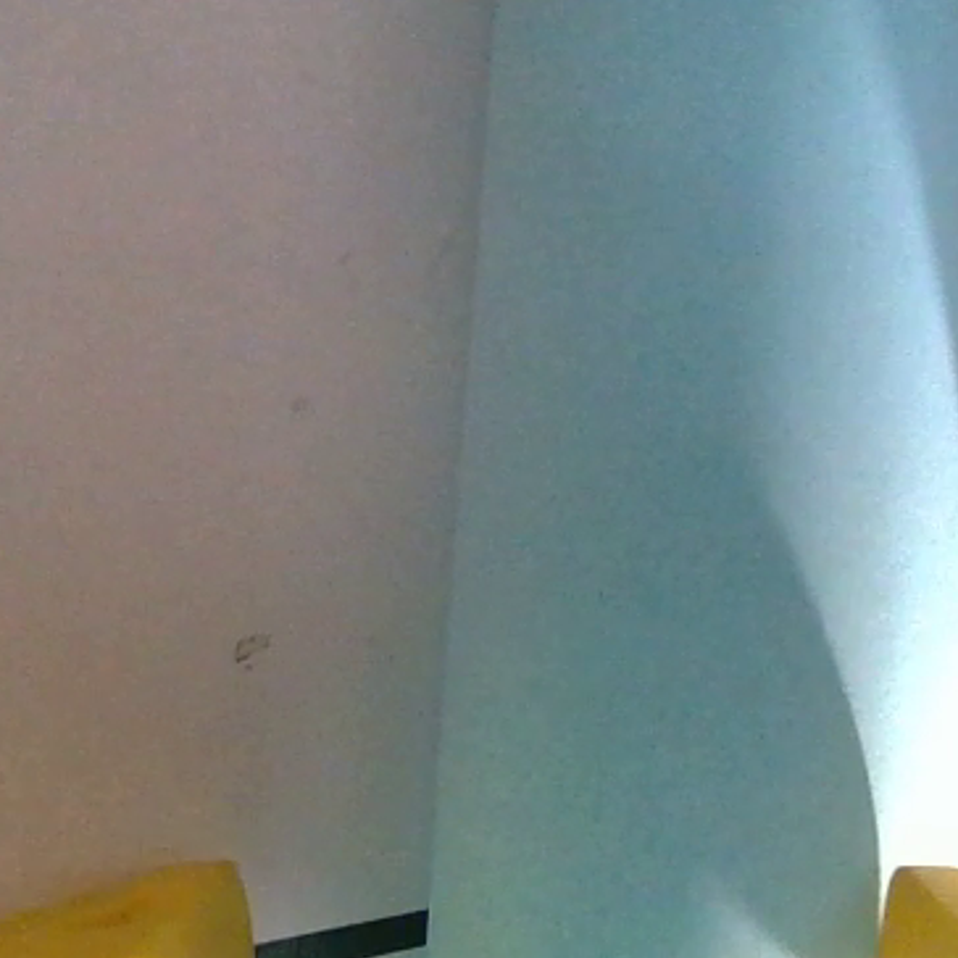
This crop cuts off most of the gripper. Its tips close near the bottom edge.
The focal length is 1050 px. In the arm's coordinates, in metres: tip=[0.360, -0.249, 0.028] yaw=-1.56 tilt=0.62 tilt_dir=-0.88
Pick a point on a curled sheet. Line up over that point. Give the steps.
Curled sheet: at (735, 556)
Where the gripper would land: (507, 869)
Gap right in the picture ~ 0.022 m
Gap up in the picture ~ 0.031 m
Picture right, in the arm's axes = (cos(yaw), sin(yaw)) = (cos(-1.56), sin(-1.56)) = (0.011, -1.000)
Picture up, in the arm's axes = (-sin(yaw), cos(yaw)) = (1.000, 0.011)
Move = gap right * picture right + gap up * picture up = 0.022 * (0.011, -1.000) + 0.031 * (1.000, 0.011) = (0.031, -0.022) m
Target = tip + move = (0.360, -0.249) + (0.031, -0.022) = (0.391, -0.271) m
Distance to move = sqrt(0.031**2 + (-0.022)**2) = 0.038 m
Lined up before moving (within 0.02 m)? 0.038 >= 0.02, so no
